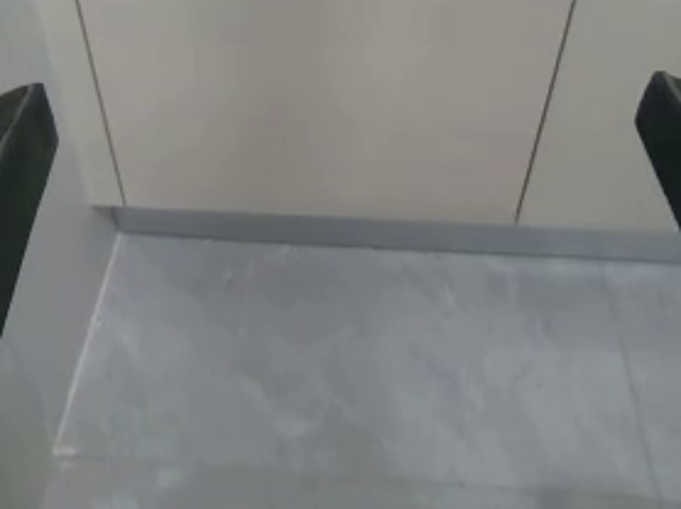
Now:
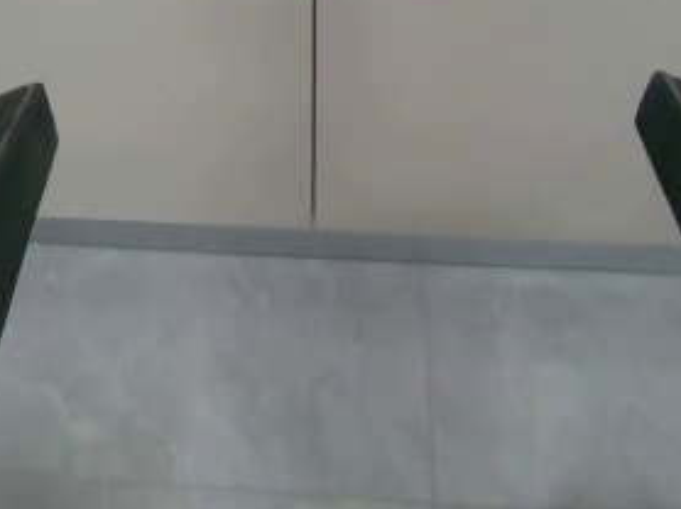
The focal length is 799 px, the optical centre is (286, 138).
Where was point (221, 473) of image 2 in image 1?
[438, 469]
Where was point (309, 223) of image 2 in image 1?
[512, 219]
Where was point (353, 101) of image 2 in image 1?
[590, 96]
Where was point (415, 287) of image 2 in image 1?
[598, 283]
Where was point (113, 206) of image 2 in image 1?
[315, 201]
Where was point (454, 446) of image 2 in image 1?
[665, 441]
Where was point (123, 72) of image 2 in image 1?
[363, 64]
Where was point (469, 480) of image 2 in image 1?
out of view
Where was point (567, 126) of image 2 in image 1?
out of view
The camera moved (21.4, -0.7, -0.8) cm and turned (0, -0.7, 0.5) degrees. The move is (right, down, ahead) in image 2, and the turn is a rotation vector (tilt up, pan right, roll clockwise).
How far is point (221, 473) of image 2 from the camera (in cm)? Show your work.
In image 1: (438, 469)
Lens distortion: small
Without the rotation = (438, 469) rotated by (0, 0.7, -0.5) degrees = (451, 468)
Parallax in x = 451 - 221 = 230 px
Pixels from centre = 451 - 286 = 165 px
Depth = (focal length * move right - pixels from centre * move ahead) / parallax = (799 * 21.4 - 165 * (-0.8)) / 230 = (17098.6 - (-132)) / 230 = 17230.6 / 230 = 74.9 cm
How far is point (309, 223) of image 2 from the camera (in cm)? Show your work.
In image 1: (512, 219)
Lens distortion: small
Without the rotation = (512, 219) rotated by (0, 0.7, -0.5) degrees = (523, 217)
Parallax in x = 523 - 309 = 214 px
Pixels from centre = 523 - 286 = 237 px
Depth = (focal length * move right - pixels from centre * move ahead) / parallax = (799 * 21.4 - 237 * (-0.8)) / 214 = (17098.6 - (-189.6)) / 214 = 17288.2 / 214 = 80.8 cm
